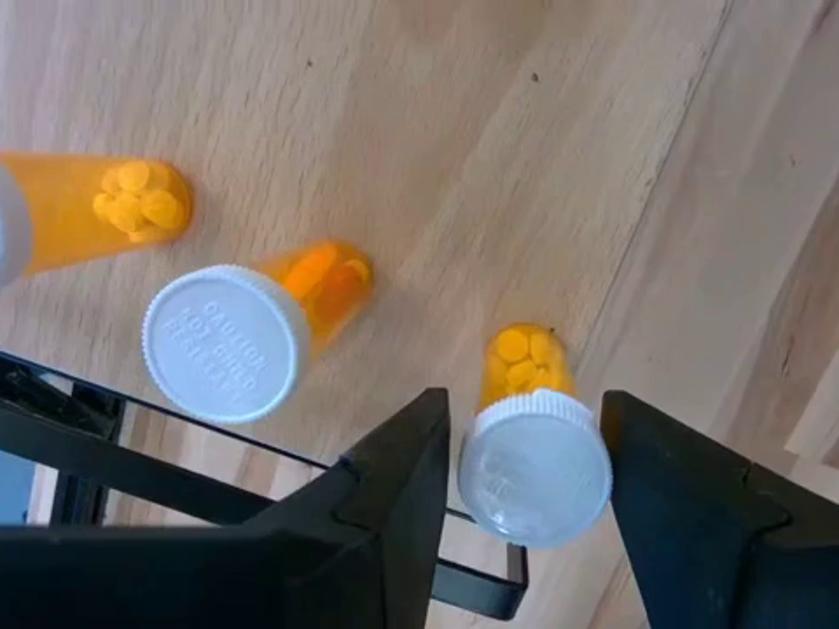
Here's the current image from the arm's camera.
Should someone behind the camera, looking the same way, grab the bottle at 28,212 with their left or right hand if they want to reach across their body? right
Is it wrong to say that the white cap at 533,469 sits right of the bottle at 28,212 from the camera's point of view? no
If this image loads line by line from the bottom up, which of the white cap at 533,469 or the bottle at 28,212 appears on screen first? the white cap
